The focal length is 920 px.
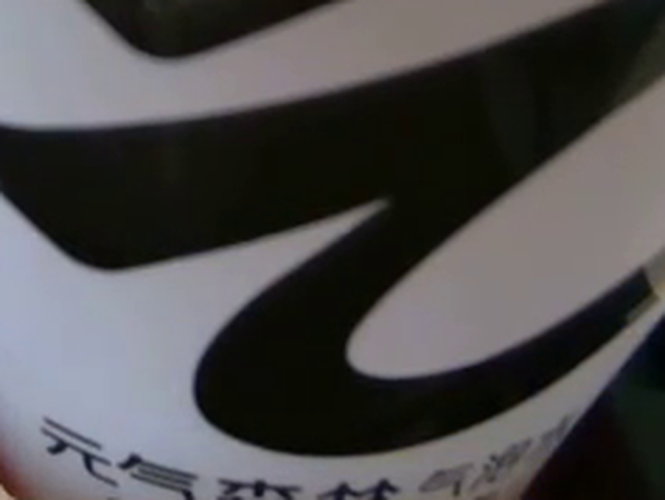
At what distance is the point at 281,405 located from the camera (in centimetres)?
6.6

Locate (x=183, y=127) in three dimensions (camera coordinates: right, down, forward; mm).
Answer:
(-8, -6, 48)

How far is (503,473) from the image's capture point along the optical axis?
0.082 metres

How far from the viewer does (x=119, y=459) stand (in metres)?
0.072

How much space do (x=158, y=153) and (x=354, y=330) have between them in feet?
0.061

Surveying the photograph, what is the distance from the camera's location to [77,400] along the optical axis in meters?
0.068

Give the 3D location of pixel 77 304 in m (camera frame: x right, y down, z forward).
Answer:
(-0.017, 0.004, 0.059)

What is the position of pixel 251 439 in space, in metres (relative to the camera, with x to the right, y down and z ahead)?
(-0.006, 0.014, 0.068)

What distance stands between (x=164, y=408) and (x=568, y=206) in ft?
0.100

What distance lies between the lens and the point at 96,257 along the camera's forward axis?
56 millimetres

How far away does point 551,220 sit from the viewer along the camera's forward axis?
0.056 m

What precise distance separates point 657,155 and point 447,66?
1.5 cm

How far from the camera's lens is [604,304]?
0.065m

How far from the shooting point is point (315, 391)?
0.065 m

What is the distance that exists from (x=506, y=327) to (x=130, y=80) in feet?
0.100

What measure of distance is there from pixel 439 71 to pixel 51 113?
20mm

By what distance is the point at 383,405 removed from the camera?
0.219 ft
